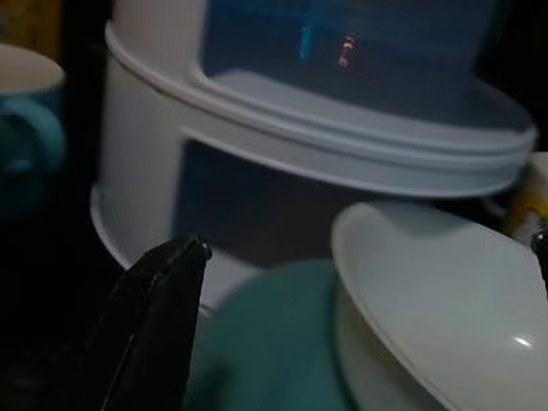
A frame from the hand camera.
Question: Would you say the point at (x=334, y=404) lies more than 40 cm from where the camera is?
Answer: No.

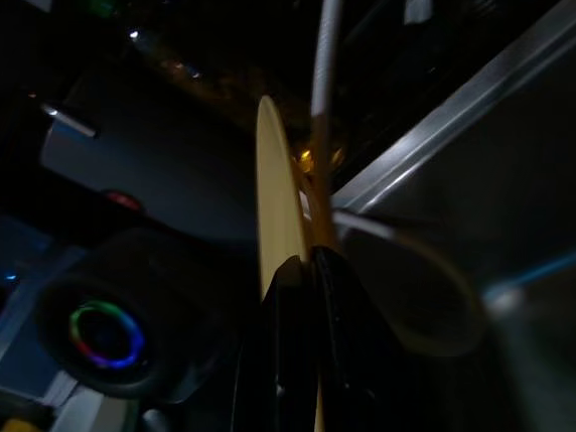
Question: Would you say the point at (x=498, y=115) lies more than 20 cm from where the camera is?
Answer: Yes.

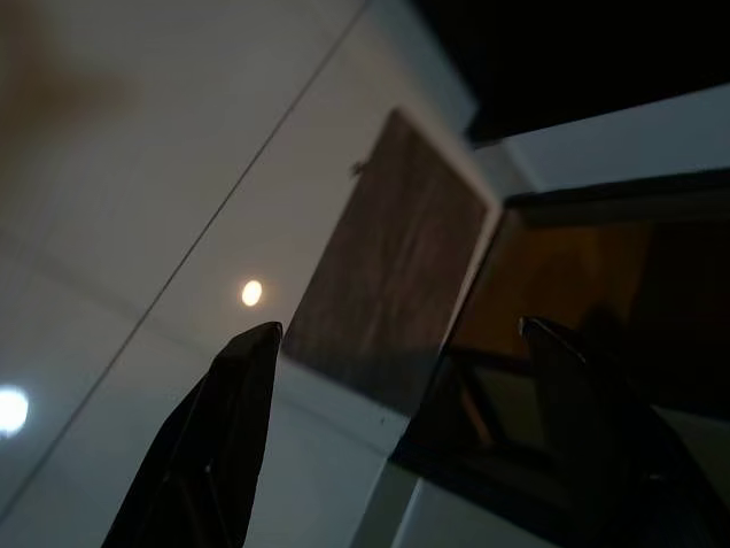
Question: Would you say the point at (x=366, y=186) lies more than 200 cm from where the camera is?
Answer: No.

